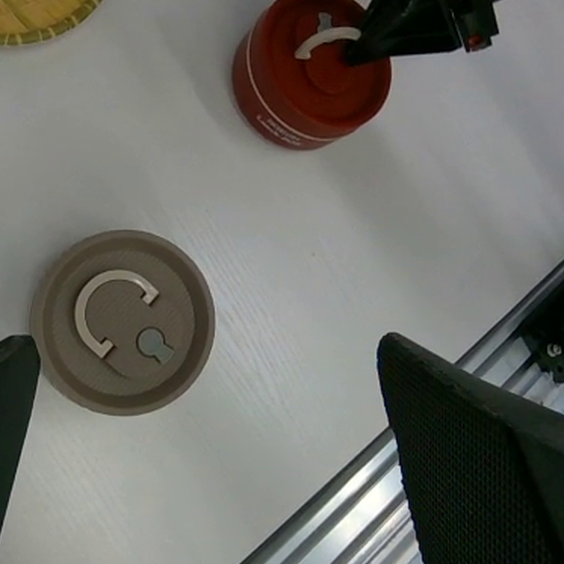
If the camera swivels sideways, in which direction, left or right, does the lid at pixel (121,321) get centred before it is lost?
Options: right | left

left

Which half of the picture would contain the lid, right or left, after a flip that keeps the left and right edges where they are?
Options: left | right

left

